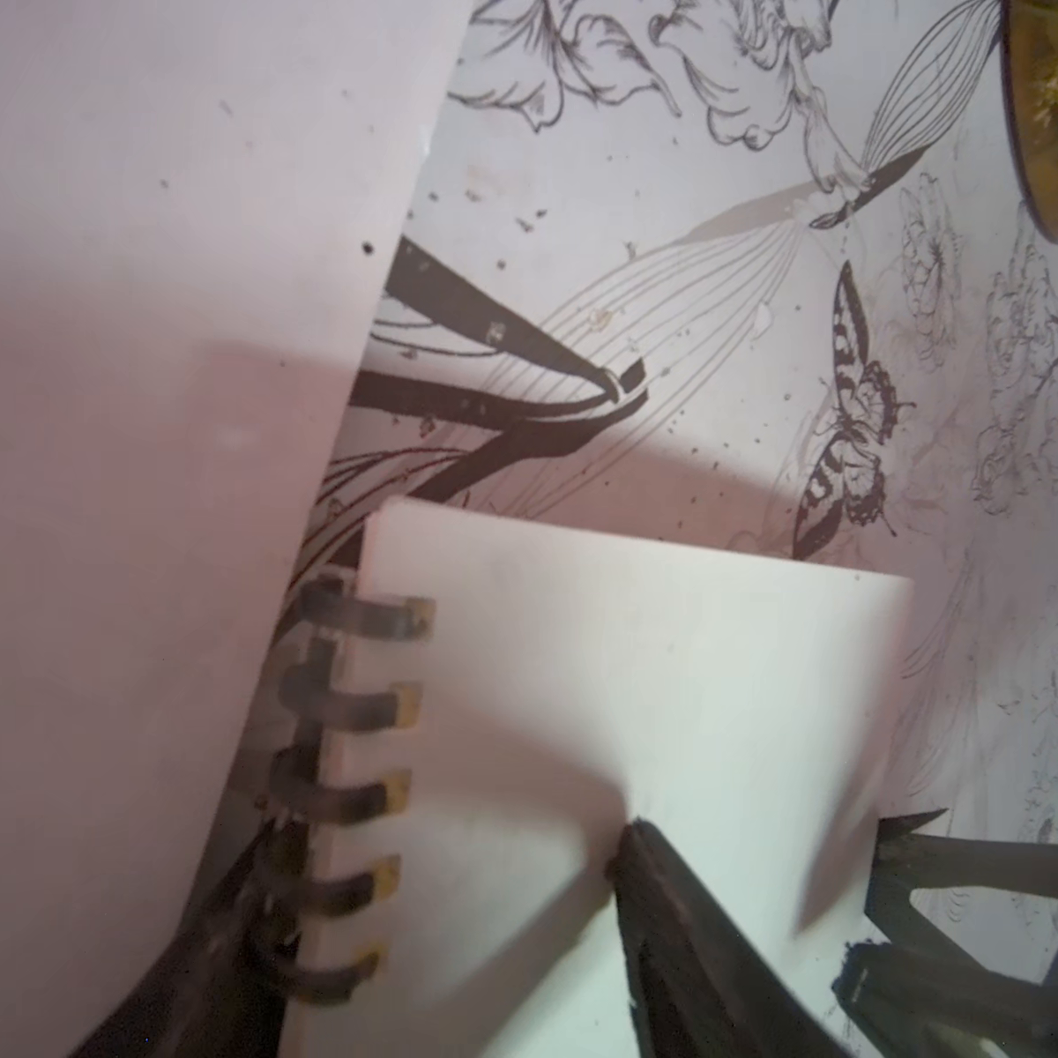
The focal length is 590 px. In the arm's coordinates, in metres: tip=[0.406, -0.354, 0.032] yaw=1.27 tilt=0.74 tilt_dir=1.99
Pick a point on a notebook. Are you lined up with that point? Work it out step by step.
Notebook: pixel (622, 677)
Going straight down, the gripper lands at: (468, 853)
Gap right in the picture ~ 0.020 m
Gap up in the picture ~ 0.027 m
Picture right, in the arm's axes = (cos(yaw), sin(yaw)) = (cos(1.27), sin(1.27)) = (0.296, 0.955)
Picture up, in the arm's axes = (-sin(yaw), cos(yaw)) = (-0.955, 0.296)
Move = gap right * picture right + gap up * picture up = 0.020 * (0.296, 0.955) + 0.027 * (-0.955, 0.296) = (-0.020, 0.027) m
New position = tip + move = (0.406, -0.354) + (-0.020, 0.027) = (0.386, -0.327) m
Length of the move = sqrt((-0.020)**2 + 0.027**2) = 0.034 m
Lined up (within 0.02 m)? 0.034 >= 0.02, so no
